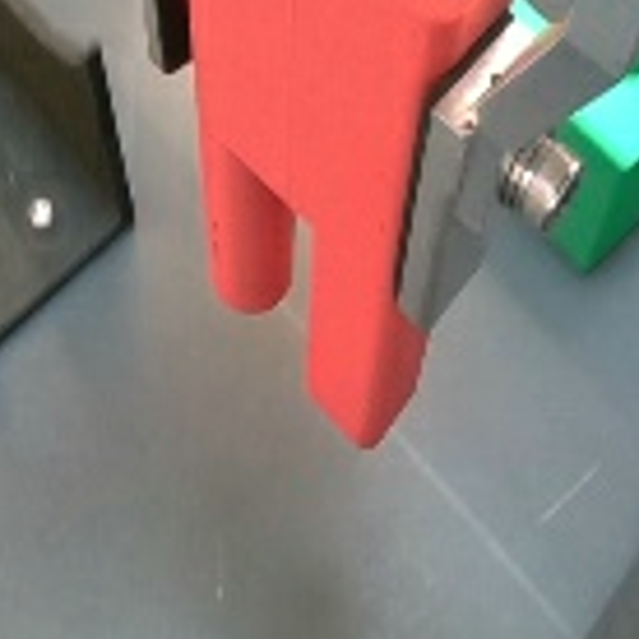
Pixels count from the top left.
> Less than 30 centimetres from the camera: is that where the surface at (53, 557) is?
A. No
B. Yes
B.
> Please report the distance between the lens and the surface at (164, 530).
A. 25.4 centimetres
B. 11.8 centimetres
A.
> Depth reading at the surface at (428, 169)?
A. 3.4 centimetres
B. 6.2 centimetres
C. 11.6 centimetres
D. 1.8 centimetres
C.
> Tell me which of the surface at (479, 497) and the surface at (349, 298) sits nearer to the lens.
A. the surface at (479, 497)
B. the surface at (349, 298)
B.
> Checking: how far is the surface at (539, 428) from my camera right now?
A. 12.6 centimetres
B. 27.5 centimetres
B.
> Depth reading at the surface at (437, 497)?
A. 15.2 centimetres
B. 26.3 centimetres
B.
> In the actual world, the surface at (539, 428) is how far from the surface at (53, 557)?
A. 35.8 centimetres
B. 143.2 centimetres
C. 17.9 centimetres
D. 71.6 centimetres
C.
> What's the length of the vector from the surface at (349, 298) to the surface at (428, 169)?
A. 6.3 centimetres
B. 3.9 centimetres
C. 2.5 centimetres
B.
